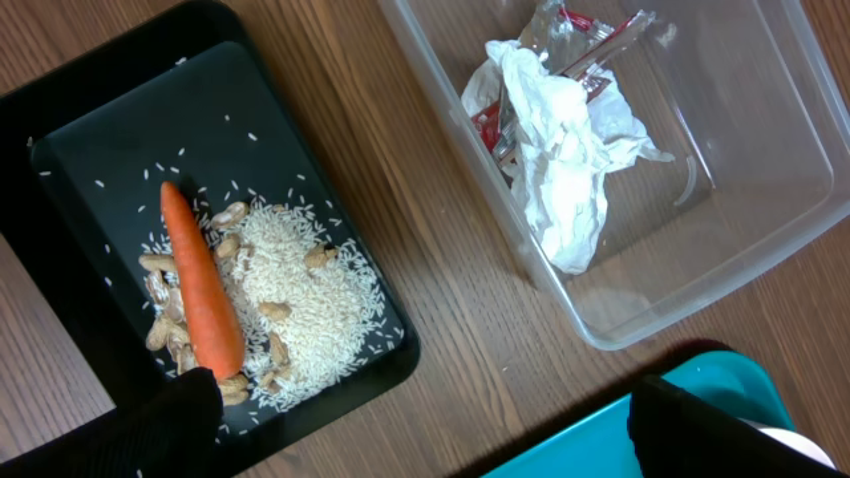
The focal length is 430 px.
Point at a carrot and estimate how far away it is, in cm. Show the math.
Position in the image: (217, 339)
Endpoints: (169, 182), (228, 376)
Span in the image = sqrt((228 - 169)^2 + (376 - 182)^2) = 203 px
Physical span: about 13.5 cm
Distance from the camera = focal length * physical span / span in the image = 430 * 13.5 / 203 = 28.6 cm
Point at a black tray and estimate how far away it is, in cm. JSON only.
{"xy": [134, 104], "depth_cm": 29.2}
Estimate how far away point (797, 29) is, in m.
0.23
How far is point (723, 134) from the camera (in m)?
0.30
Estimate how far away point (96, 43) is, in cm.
28.7
